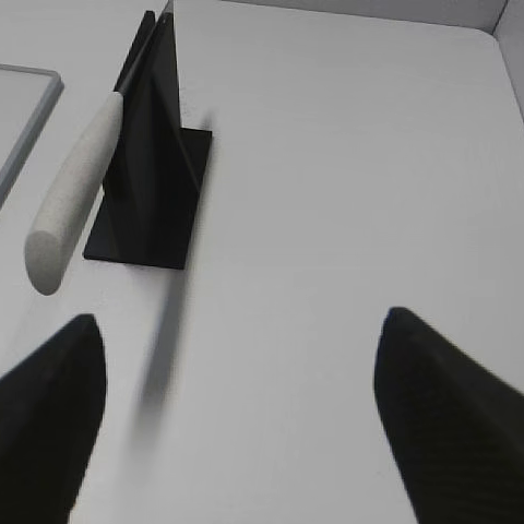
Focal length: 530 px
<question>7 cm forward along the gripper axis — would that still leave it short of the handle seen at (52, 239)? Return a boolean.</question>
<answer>true</answer>
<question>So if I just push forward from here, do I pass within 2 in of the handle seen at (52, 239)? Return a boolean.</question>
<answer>false</answer>
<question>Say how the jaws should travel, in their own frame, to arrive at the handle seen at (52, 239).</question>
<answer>8.6 cm to the left, 2.8 cm down, 12.8 cm forward</answer>
